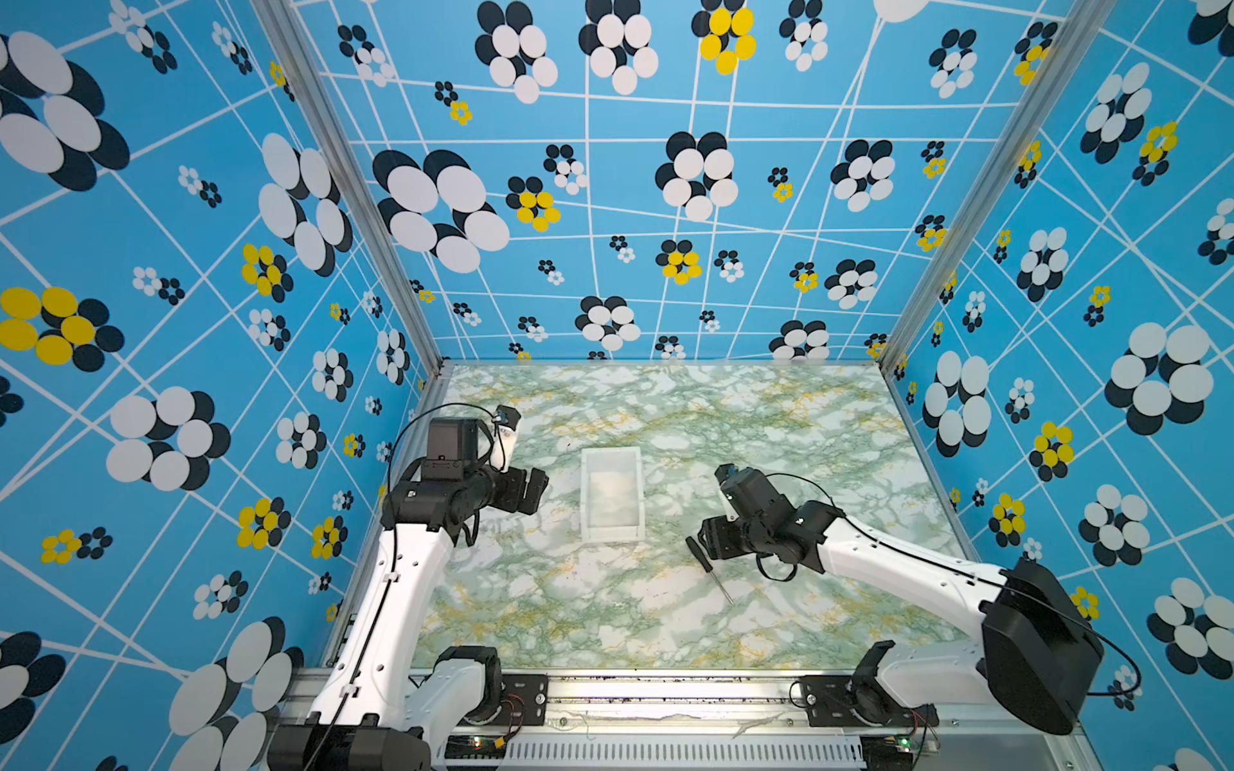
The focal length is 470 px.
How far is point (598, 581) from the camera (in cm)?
87.5
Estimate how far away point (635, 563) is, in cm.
89.8
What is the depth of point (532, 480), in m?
0.704
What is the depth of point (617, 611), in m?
0.842
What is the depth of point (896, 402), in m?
1.198
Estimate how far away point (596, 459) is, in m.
0.957
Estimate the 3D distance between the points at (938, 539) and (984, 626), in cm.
57.8
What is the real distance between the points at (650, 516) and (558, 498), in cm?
19.4
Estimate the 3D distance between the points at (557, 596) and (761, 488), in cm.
43.9
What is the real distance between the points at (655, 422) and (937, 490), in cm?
63.6
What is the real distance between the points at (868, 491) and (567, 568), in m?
0.635
